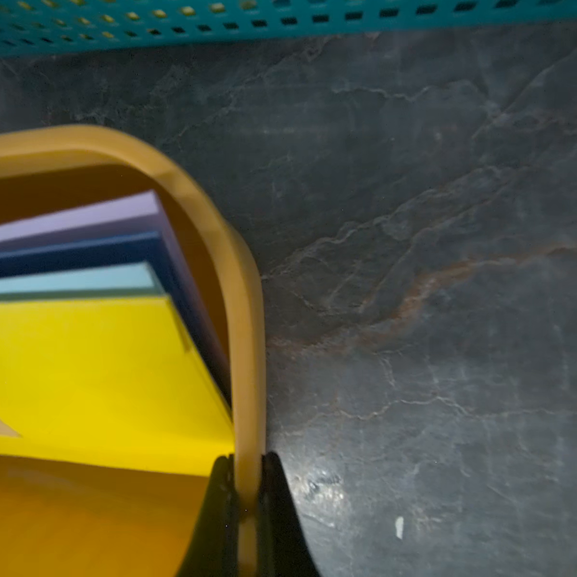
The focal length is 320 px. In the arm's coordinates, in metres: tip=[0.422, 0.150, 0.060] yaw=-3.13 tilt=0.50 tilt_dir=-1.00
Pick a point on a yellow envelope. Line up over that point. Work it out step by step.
Yellow envelope: at (68, 359)
Going straight down, the gripper lands at: (280, 404)
Offset right in the picture ≈ -0.052 m
Offset up in the picture ≈ 0.031 m
Picture right, in the arm's axes = (cos(yaw), sin(yaw)) = (cos(-3.13), sin(-3.13)) = (-1.000, -0.012)
Picture up, in the arm's axes = (-sin(yaw), cos(yaw)) = (0.012, -1.000)
Move = offset right × picture right + offset up × picture up = -0.052 × (-1.000, -0.012) + 0.031 × (0.012, -1.000) = (0.052, -0.030) m
Target = tip + move = (0.422, 0.150) + (0.052, -0.030) = (0.474, 0.120) m
Distance to move = √(0.052² + (-0.030)²) = 0.060 m
Lined up before moving (within 0.02 m)? 0.060 ≥ 0.02, so no
